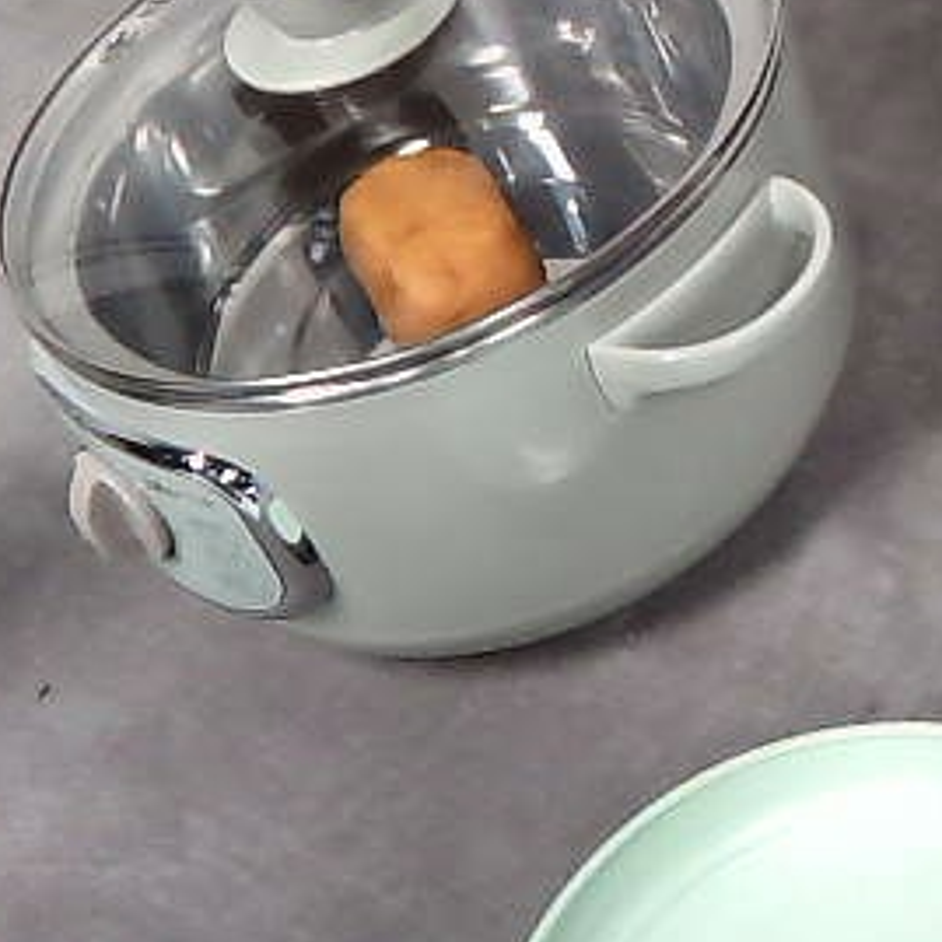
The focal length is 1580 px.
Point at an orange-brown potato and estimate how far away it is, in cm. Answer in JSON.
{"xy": [435, 246], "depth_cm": 47.3}
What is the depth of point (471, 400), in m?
0.39
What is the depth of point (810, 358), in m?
0.43
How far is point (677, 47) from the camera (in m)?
0.50
